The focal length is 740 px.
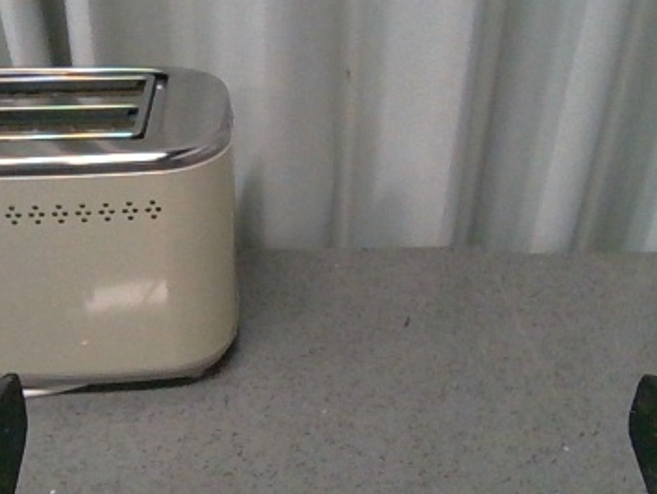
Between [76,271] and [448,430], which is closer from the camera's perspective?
[76,271]

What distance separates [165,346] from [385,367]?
0.523 feet

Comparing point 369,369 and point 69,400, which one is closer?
point 69,400

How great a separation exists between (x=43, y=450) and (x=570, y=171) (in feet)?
1.574

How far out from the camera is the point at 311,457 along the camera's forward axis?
1.501ft

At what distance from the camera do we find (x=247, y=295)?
23.71 inches

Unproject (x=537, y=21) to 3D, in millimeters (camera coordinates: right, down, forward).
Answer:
(170, -186, 619)

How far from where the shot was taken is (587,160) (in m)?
0.655

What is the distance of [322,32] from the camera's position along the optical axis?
0.609 m

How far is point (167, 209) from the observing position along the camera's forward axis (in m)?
0.421

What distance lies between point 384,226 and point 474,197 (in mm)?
87

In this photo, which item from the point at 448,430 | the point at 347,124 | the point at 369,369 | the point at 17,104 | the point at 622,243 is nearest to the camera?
the point at 17,104

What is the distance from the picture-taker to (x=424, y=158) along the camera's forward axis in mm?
645

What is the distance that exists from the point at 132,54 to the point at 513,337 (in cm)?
38.5

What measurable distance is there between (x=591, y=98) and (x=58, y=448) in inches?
19.16

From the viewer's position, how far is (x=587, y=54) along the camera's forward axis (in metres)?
0.600

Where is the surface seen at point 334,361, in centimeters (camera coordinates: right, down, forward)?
(0.3, 8.3, 53.8)

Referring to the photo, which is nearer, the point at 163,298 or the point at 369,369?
the point at 163,298

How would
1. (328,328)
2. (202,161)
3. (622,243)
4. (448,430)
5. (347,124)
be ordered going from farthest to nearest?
1. (622,243)
2. (347,124)
3. (328,328)
4. (448,430)
5. (202,161)

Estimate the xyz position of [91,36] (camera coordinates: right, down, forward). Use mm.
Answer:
(-190, -169, 571)

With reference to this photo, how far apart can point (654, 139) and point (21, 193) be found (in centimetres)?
53.7

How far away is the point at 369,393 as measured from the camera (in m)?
0.511

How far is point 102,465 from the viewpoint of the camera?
0.442m
